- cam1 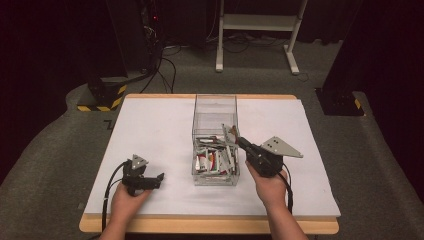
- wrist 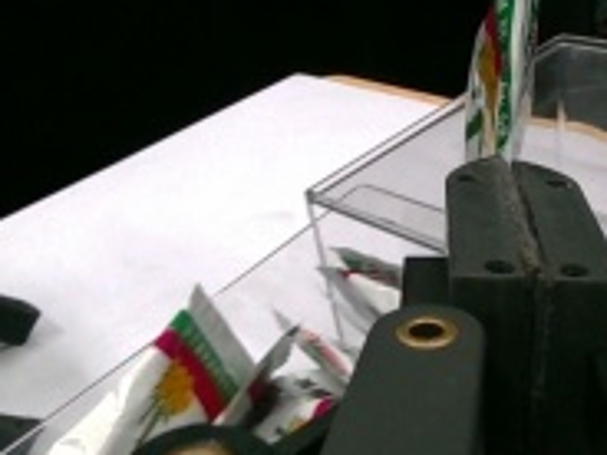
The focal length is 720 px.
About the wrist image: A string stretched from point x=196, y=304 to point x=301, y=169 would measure thirty-one centimetres.
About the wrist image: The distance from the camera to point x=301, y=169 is fifty-three centimetres.
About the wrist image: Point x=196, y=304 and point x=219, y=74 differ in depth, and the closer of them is point x=196, y=304.
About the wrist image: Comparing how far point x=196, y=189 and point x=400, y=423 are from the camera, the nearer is point x=400, y=423.
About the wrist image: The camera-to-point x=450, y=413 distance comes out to six centimetres.
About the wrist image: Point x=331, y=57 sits one hundred fifty-one centimetres from the camera.
